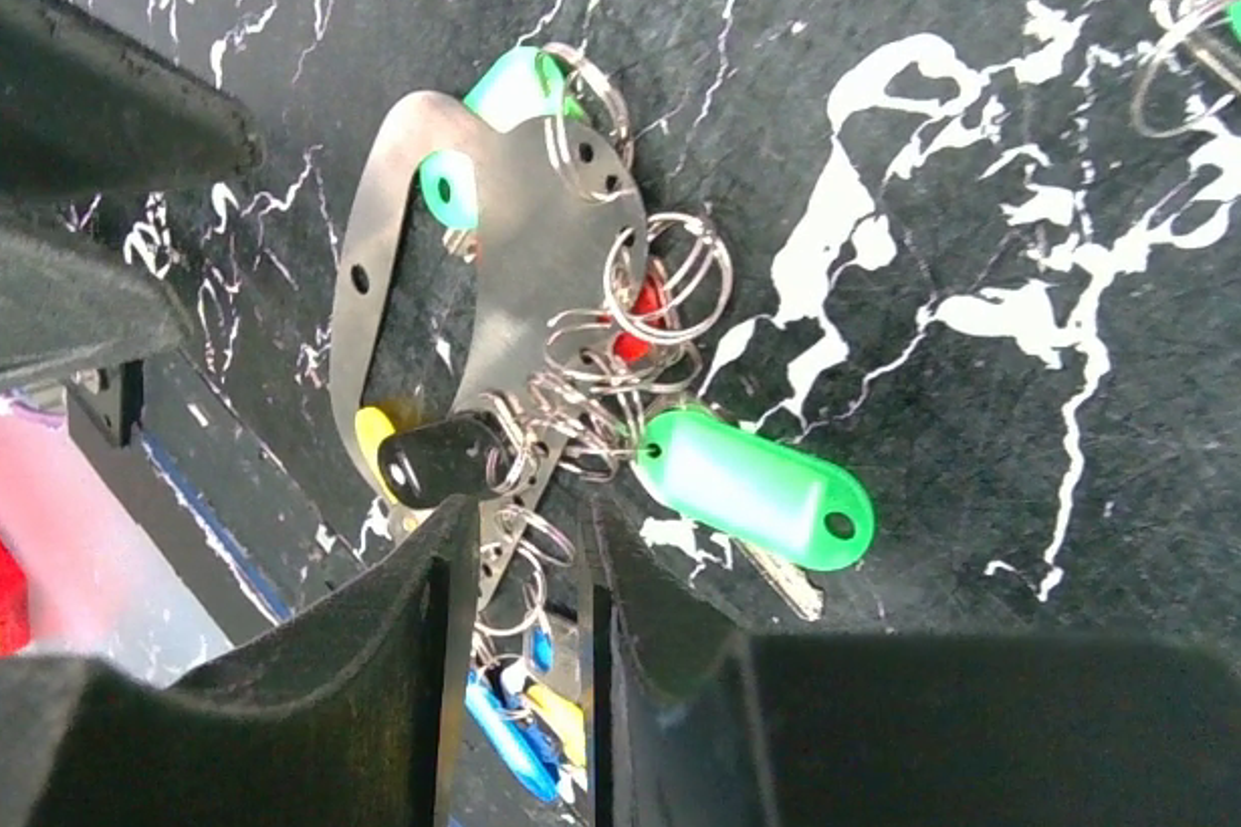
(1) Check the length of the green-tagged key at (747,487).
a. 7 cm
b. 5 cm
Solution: b.
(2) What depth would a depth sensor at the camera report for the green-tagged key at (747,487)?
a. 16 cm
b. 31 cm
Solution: a.
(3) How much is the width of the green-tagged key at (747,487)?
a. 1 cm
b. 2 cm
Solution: b.
